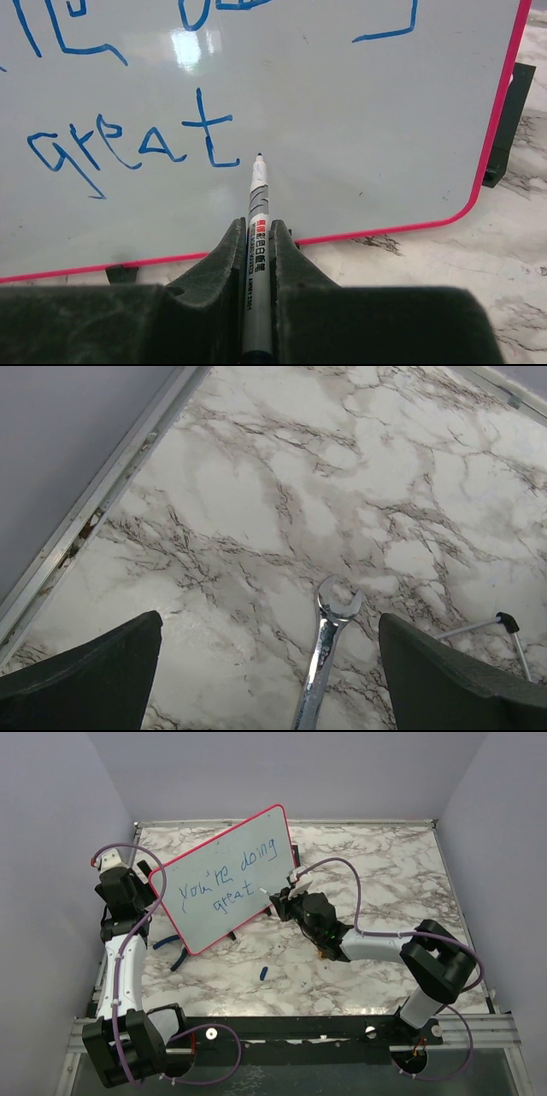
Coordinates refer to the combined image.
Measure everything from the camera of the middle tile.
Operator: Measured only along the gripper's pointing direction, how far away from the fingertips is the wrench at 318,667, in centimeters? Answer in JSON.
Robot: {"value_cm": 7.1}
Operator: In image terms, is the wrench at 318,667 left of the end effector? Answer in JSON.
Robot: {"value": false}
